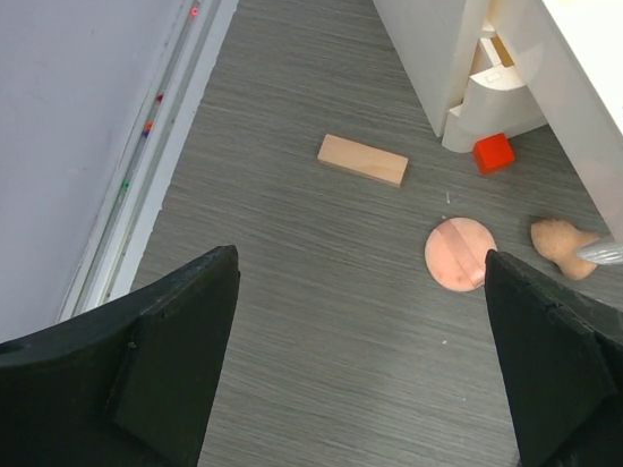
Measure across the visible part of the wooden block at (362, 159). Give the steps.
Physical size ≈ 7.4 cm
Edge pixels: (321, 147), (404, 172)
Size in the image = √((404 - 321)² + (172 - 147)²) = 87 px
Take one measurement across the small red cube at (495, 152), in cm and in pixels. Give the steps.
Physical size ≈ 3.0 cm
Edge pixels: (476, 160), (510, 147)
Size in the image = √((510 - 476)² + (160 - 147)²) = 36 px
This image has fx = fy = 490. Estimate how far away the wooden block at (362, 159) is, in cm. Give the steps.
Depth = focal length × physical size / size in the image = 490 × 7.4 / 87 = 41.7 cm
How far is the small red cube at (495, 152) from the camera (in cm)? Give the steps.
Depth = focal length × physical size / size in the image = 490 × 3.0 / 36 = 40.8 cm
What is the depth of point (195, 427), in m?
0.113
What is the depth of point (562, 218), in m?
0.409
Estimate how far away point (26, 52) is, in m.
0.359
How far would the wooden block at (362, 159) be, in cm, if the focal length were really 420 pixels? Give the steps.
Depth = focal length × physical size / size in the image = 420 × 7.4 / 87 = 35.7 cm
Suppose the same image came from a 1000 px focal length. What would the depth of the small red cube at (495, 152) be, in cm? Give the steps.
Depth = focal length × physical size / size in the image = 1000 × 3.0 / 36 = 83.3 cm
